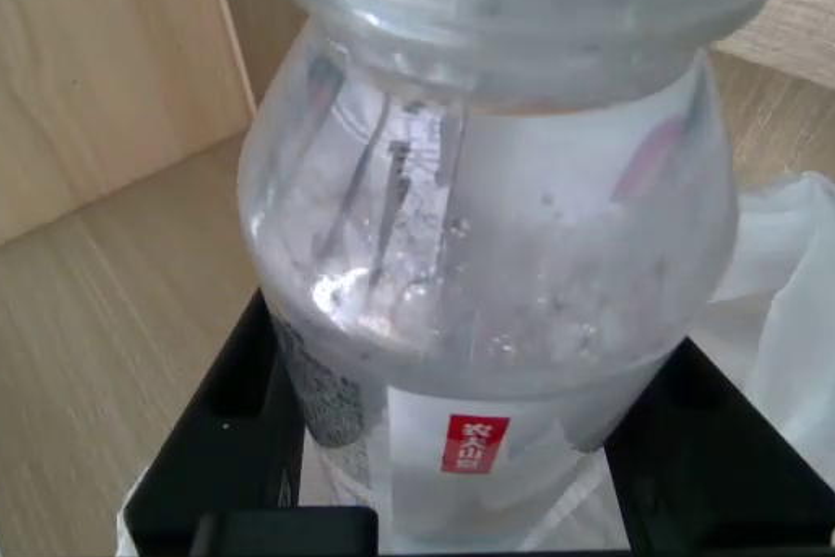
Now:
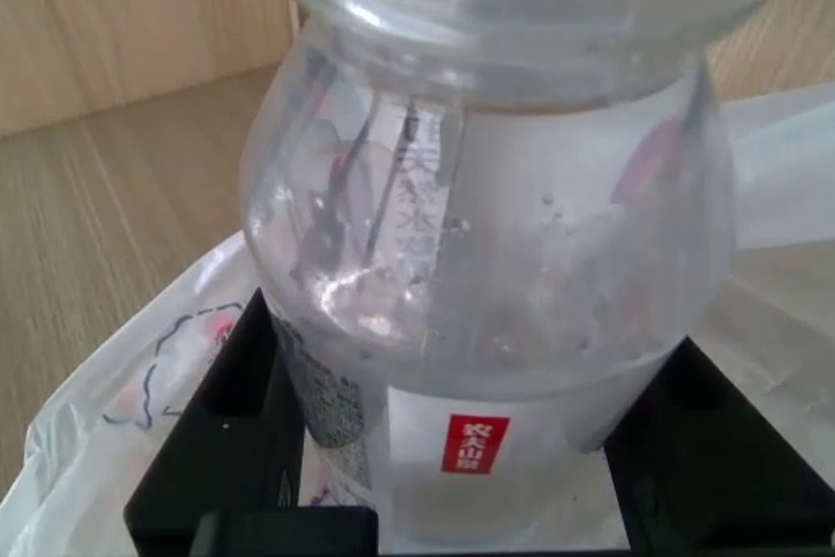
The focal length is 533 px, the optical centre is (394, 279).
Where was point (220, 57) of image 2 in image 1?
[187, 138]
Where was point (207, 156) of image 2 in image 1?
[191, 237]
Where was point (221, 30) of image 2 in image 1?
[185, 116]
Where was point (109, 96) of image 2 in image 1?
[95, 189]
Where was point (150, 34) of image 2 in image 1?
[124, 132]
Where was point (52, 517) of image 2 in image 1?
out of view
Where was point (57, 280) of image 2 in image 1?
[86, 371]
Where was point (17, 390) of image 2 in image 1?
[75, 472]
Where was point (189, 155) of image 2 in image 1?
[175, 237]
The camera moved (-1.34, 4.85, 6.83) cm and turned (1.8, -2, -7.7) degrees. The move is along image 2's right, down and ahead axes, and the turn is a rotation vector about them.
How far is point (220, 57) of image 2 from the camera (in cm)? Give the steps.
In image 1: (187, 138)
Lens distortion: small
With the camera's turn undone = (187, 138) rotated by (-1.8, 2, 7.7) degrees = (229, 133)
Shift in y = 133 - 57 = 76 px
Pixels from centre = 133 - 279 = -146 px
Depth = (focal length * move down - pixels from centre * move ahead) / shift = (533 * 4.85 - (-146) * 6.83) / 76 = (2585.05 - (-997.18)) / 76 = 3582.23 / 76 = 47.1 cm
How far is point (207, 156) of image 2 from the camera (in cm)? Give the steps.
In image 1: (191, 237)
Lens distortion: small
With the camera's turn undone = (191, 237) rotated by (-1.8, 2, 7.7) degrees = (219, 229)
Shift in y = 229 - 156 = 73 px
Pixels from centre = 229 - 279 = -50 px
Depth = (focal length * move down - pixels from centre * move ahead) / shift = (533 * 4.85 - (-50) * 6.83) / 73 = (2585.05 - (-341.5)) / 73 = 2926.55 / 73 = 40.1 cm
